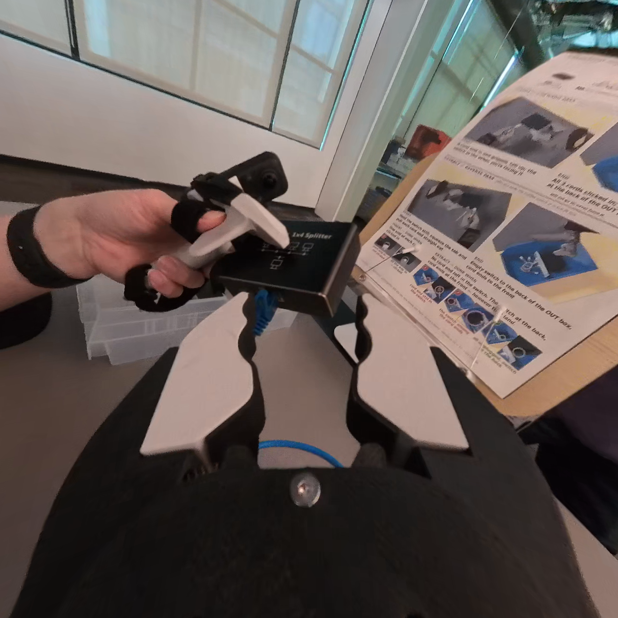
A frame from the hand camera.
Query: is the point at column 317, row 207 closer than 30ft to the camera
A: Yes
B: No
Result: A
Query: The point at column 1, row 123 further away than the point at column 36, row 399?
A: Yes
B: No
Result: A
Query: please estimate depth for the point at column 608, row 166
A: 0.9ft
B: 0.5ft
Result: A
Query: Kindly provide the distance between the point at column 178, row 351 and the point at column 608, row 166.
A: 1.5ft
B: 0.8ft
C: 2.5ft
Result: A
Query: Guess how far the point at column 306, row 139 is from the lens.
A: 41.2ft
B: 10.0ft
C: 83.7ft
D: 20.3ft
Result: B
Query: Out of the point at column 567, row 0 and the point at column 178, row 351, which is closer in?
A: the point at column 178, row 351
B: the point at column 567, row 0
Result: A
